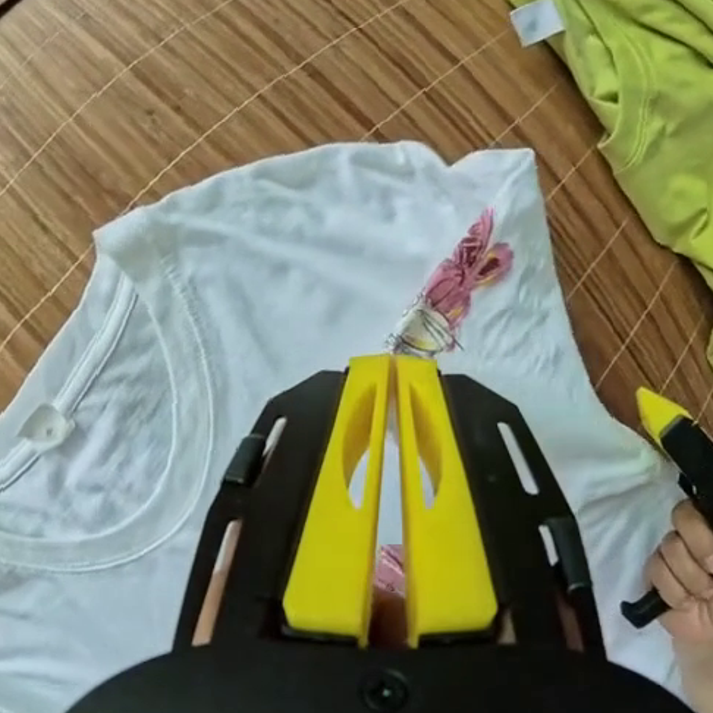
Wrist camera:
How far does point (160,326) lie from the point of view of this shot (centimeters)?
26 cm
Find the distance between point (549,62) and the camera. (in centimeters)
33 cm
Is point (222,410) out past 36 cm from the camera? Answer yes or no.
no
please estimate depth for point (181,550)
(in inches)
11 in
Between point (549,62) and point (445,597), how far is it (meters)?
0.47 m
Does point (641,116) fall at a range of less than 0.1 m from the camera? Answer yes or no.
no
